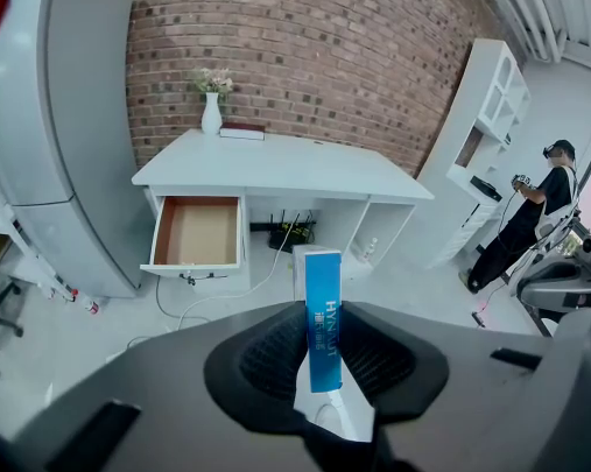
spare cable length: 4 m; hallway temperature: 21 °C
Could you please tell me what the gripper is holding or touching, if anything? The gripper is holding a blue and white box.
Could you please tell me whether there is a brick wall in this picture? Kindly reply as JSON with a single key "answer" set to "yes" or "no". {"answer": "yes"}
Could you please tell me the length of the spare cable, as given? The spare cable is given as 4 m long.
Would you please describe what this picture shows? A wide-angle view from a gripper shows a room with a white desk against a brick wall, a vase of flowers on the desk, and a person standing near white shelves on the right.
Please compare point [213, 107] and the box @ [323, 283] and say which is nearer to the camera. the box @ [323, 283]
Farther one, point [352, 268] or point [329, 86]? point [352, 268]
